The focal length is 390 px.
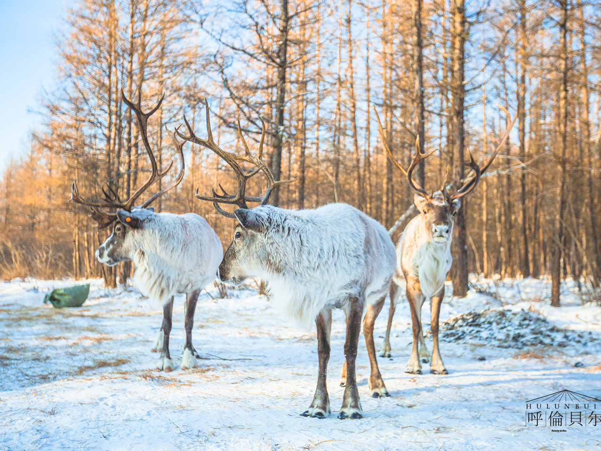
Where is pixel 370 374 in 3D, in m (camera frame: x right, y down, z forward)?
(0.73, 1.54, 4.03)

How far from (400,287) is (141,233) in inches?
172

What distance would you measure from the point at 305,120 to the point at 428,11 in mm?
4320

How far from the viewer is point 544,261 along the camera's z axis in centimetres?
2228

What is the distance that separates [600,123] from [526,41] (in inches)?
157

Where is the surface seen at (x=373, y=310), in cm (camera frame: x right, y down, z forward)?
(84, 97, 444)

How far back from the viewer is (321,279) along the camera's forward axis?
3.60m

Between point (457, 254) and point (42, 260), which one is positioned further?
point (42, 260)

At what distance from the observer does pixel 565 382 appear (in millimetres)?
4201

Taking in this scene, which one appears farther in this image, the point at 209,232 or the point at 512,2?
the point at 512,2

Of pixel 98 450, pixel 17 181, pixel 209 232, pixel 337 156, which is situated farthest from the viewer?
pixel 17 181

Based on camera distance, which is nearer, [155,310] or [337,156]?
[155,310]

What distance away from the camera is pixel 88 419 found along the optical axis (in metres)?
3.16

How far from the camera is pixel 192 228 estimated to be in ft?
20.1

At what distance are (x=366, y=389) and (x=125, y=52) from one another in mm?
14007

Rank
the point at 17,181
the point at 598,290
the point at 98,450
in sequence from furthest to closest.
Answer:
the point at 17,181 → the point at 598,290 → the point at 98,450

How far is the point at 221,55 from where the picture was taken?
981cm

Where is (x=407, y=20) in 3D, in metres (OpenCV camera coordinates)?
(2.81, -5.35, 10.14)

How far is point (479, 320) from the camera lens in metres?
6.89

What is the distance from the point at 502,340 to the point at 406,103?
47.1 feet

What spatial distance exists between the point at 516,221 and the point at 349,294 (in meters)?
26.9

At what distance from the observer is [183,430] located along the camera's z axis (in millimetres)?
2962

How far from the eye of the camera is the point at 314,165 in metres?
17.6
